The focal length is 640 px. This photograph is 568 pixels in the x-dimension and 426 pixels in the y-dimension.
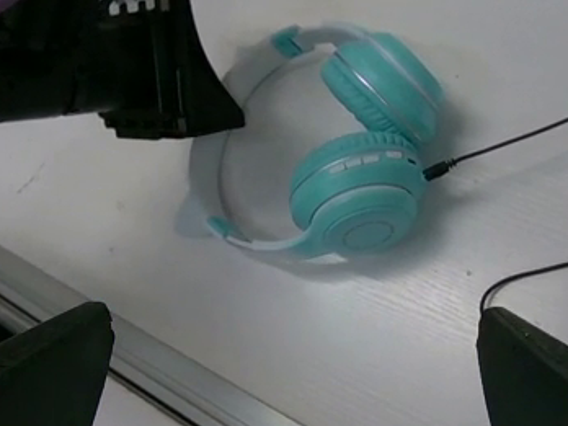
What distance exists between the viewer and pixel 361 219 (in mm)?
388

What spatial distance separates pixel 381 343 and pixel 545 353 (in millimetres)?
319

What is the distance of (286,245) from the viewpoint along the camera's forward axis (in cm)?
42.4

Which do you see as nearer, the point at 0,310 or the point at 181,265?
the point at 181,265

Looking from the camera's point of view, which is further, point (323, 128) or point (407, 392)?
point (323, 128)

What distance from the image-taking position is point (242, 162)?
20.50 inches

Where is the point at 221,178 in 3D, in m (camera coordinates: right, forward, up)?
(-0.050, 0.526, 0.028)

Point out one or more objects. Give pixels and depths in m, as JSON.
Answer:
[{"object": "headphones", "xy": [359, 162], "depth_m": 0.382}]

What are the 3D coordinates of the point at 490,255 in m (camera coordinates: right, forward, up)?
(0.132, 0.403, -0.027)

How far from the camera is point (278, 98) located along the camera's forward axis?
524 millimetres

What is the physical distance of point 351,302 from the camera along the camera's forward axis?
1.437 ft

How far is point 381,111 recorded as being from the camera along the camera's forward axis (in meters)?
0.40

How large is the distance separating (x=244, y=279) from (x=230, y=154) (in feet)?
0.36

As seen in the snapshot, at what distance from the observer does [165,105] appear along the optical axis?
437mm

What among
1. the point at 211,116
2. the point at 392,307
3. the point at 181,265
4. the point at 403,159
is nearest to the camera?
the point at 403,159

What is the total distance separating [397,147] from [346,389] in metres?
0.16

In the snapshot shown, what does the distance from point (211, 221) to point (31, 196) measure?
0.773 feet

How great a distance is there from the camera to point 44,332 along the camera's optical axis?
0.400ft
